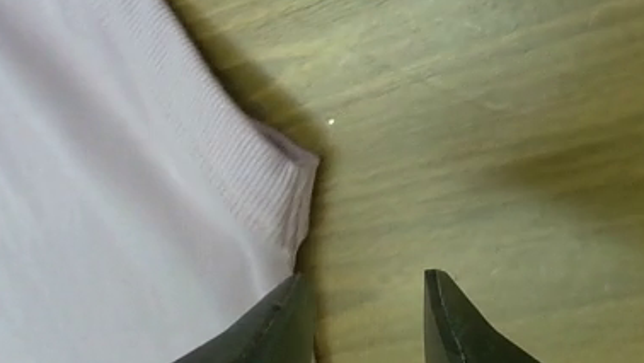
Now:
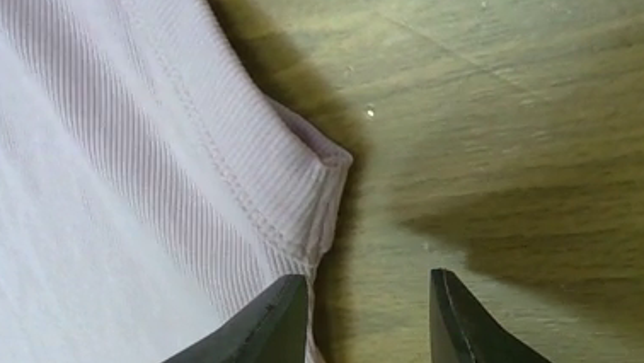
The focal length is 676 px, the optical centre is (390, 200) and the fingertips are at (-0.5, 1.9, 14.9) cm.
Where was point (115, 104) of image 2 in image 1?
[112, 133]
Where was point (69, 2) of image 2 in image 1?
[68, 50]
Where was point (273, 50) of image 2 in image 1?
[247, 76]
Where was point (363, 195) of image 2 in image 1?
[329, 190]
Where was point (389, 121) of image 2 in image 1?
[346, 127]
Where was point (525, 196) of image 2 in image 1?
[461, 178]
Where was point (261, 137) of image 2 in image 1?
[242, 147]
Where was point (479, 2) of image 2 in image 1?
[410, 26]
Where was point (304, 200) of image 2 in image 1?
[281, 196]
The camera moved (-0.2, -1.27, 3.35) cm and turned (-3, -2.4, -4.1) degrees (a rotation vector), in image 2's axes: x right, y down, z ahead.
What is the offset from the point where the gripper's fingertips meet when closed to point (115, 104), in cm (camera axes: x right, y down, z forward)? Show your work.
In image 1: (112, 133)
Lens distortion: small
Without the rotation = (112, 133) rotated by (3, 2.4, 4.1) degrees = (149, 80)
Parallax in x = 149 - 115 = 34 px
Pixels from centre = 149 - 390 = -241 px
Depth = (focal length * move right - pixels from centre * move ahead) / parallax = (676 * (-0.2) - (-241) * 3.35) / 34 = (-135.2 - (-807.35)) / 34 = 672.15 / 34 = 19.8 cm
Right of the camera = (x - centre x) * depth / focal length = (115 - 390) * 19.8 / 676 = -8.1 cm
Down from the camera = (y - centre y) * depth / focal length = (104 - 200) * 19.8 / 676 = -2.8 cm
Offset = (right, down, depth) - fingertips = (-8.1, -2.8, 19.8) - (-0.5, 1.9, 14.9) = (-7.6, -4.7, 4.9) cm
Is that point where the fingertips would close? no
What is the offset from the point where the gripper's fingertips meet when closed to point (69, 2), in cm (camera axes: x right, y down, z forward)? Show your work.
In image 1: (68, 50)
Lens distortion: small
Without the rotation = (68, 50) rotated by (3, 2.4, 4.1) degrees = (111, -6)
Parallax in x = 111 - 69 = 42 px
Pixels from centre = 111 - 390 = -279 px
Depth = (focal length * move right - pixels from centre * move ahead) / parallax = (676 * (-0.2) - (-279) * 3.35) / 42 = (-135.2 - (-934.65)) / 42 = 799.45 / 42 = 19.0 cm
Right of the camera = (x - centre x) * depth / focal length = (69 - 390) * 19.0 / 676 = -9.0 cm
Down from the camera = (y - centre y) * depth / focal length = (2 - 200) * 19.0 / 676 = -5.6 cm
Offset = (right, down, depth) - fingertips = (-9.0, -5.6, 19.0) - (-0.5, 1.9, 14.9) = (-8.5, -7.5, 4.1) cm
Is that point where the fingertips would close? no
